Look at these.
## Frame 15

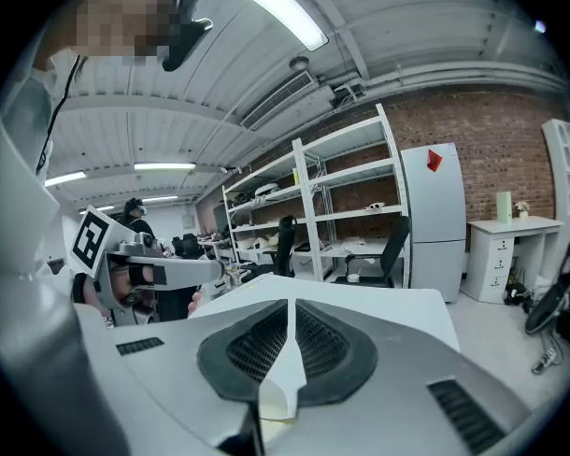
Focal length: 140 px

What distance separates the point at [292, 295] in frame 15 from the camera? 0.53 metres
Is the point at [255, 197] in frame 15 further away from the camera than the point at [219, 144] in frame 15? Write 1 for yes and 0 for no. 0
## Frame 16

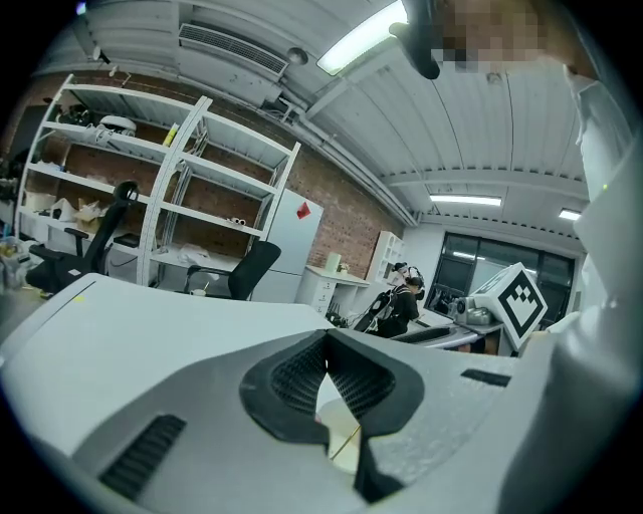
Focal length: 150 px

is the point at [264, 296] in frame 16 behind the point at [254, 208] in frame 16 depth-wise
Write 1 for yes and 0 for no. 0
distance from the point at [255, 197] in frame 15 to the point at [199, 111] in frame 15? 1.59 metres
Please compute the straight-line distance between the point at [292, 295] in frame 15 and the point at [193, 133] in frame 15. 3.07 metres
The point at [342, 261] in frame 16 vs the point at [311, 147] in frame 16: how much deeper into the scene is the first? 0.92 metres
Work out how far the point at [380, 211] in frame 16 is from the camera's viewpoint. 3.47 metres
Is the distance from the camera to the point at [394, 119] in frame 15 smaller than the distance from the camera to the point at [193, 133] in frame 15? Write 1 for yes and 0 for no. 1
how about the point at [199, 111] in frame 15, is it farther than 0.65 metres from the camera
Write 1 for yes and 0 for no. 1
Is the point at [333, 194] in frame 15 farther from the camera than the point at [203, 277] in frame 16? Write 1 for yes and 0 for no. 1
